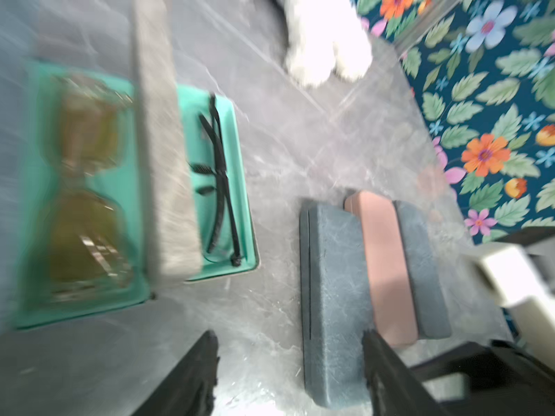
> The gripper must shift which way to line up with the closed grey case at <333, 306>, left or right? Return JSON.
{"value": "right"}
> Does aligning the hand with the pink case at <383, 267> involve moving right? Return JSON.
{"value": true}
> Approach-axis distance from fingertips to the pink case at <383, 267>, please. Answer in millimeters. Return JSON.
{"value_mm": 145}
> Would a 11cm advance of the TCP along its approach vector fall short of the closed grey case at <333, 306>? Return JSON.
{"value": false}
